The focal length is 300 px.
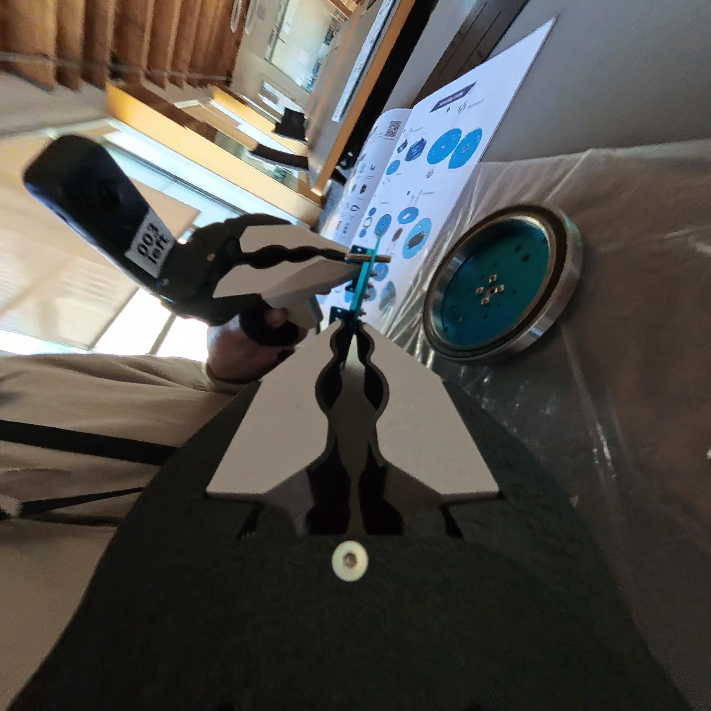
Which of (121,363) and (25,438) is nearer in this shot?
(25,438)

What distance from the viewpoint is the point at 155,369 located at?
36.1cm

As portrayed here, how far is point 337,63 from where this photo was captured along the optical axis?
1681mm

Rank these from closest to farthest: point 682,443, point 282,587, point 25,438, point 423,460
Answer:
1. point 282,587
2. point 423,460
3. point 682,443
4. point 25,438

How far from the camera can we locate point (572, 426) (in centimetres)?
12.1

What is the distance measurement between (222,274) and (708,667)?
26.9 centimetres

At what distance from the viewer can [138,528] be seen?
58mm

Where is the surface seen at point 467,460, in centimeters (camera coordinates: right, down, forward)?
(2.6, 2.5, 7.1)

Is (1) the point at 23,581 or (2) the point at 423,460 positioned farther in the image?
(1) the point at 23,581

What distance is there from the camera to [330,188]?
4.501 metres

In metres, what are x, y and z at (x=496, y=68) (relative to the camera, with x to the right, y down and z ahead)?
(0.121, -0.246, 0.256)

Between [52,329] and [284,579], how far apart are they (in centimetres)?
238.6

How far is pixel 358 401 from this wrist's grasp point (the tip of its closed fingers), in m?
0.140

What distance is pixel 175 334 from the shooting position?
7.531 feet

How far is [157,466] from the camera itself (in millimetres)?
267

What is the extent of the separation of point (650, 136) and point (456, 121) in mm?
204

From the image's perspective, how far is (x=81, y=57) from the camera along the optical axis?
12.074 feet

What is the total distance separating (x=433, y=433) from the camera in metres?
0.078

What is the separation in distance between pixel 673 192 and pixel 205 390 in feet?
1.296

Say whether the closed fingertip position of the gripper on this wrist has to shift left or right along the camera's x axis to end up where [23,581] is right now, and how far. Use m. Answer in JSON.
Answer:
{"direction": "left", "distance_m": 0.206}

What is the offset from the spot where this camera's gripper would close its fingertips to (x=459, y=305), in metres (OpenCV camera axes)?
(0.068, -0.017, 0.041)

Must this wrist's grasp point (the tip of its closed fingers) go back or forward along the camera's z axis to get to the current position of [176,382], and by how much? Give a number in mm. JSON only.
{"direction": "forward", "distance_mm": 205}

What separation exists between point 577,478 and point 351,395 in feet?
0.660

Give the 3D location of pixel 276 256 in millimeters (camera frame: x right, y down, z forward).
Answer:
(-54, -67, 204)

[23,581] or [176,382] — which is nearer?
[23,581]

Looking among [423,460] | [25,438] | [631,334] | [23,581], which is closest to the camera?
[423,460]

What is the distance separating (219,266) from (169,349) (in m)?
2.336
